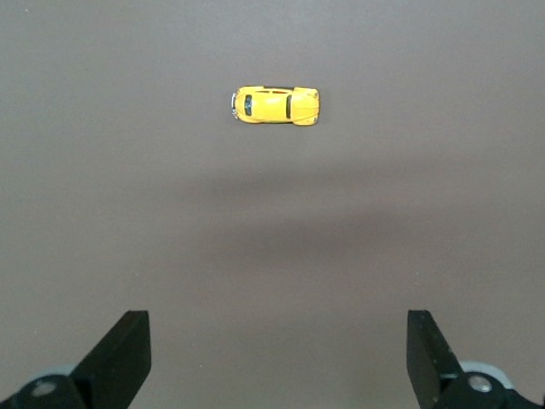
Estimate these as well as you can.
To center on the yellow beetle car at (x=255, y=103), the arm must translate left.
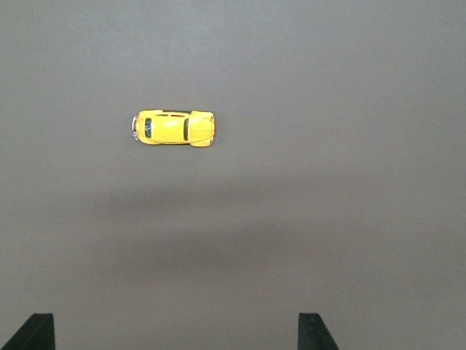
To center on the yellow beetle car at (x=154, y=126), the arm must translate left.
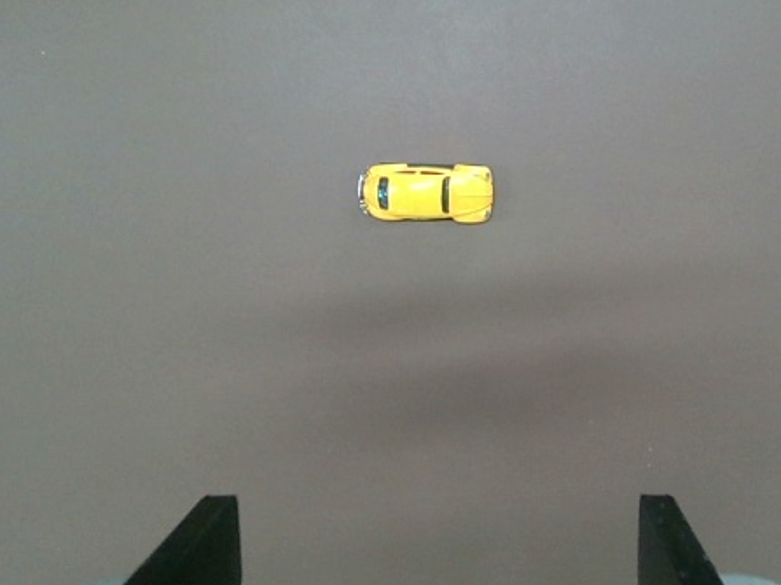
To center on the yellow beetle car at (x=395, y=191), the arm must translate left.
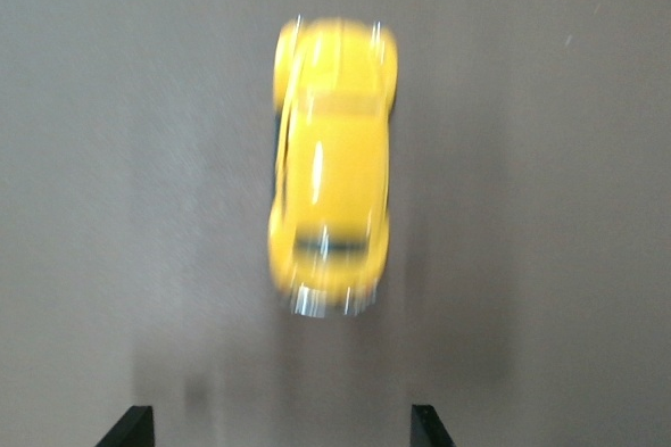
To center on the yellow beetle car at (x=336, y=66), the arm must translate right.
